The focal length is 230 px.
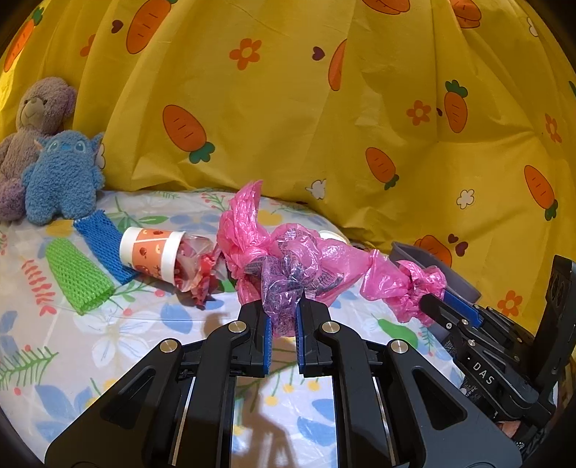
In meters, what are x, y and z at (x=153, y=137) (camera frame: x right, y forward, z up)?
(-0.288, 0.382, 0.206)

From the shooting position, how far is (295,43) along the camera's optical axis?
0.321 metres

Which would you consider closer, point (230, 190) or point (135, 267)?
point (135, 267)

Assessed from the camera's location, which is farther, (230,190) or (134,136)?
(230,190)

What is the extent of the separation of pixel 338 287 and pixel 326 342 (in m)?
0.054

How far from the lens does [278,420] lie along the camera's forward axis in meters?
0.153

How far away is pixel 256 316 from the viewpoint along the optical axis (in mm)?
87

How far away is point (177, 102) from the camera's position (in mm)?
379

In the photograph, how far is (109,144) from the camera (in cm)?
30.2

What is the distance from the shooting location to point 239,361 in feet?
0.214

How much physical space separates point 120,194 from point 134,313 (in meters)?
0.301

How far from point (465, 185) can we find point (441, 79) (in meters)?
0.329

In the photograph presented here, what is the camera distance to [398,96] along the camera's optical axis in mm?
489

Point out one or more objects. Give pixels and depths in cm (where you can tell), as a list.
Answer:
- grey bin [414,253]
- orange paper cup [152,253]: 22.1 cm
- pink plastic bag [308,261]: 11.0 cm
- tablecloth [104,344]

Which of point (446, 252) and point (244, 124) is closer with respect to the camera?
point (244, 124)

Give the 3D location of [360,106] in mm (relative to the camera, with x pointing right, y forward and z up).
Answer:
(203, 525, 354)

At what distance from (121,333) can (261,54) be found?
534 mm

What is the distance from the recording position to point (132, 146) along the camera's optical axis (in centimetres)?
31.9
